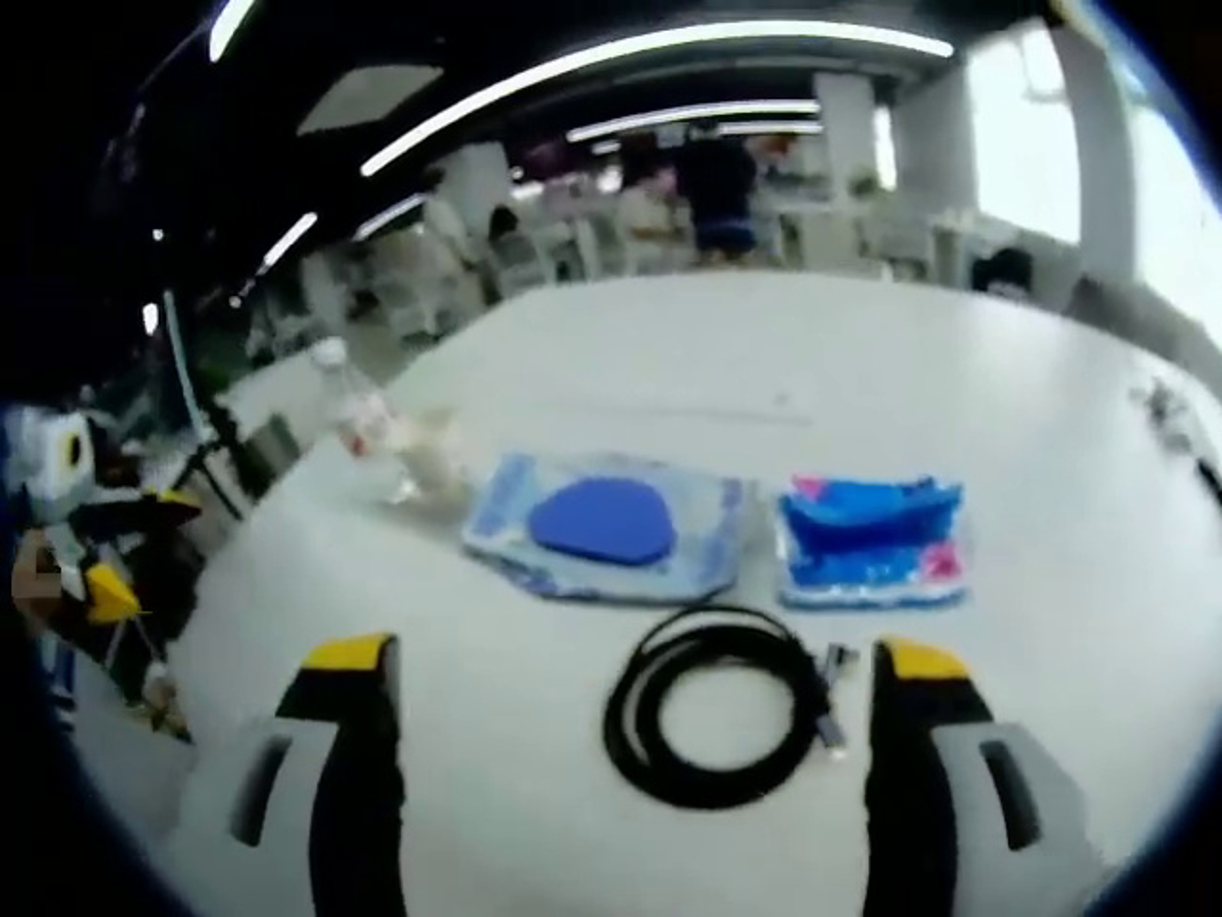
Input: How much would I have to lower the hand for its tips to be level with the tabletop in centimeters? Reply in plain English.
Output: The drop is 9 cm.
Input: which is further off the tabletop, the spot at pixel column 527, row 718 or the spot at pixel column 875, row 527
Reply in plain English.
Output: It's the spot at pixel column 875, row 527.
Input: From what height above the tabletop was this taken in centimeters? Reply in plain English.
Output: It's 21 cm up.
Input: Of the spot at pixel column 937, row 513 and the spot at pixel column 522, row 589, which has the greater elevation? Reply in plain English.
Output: The spot at pixel column 937, row 513 is higher.
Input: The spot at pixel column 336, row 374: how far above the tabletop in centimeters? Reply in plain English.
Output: Its height is 15 cm.
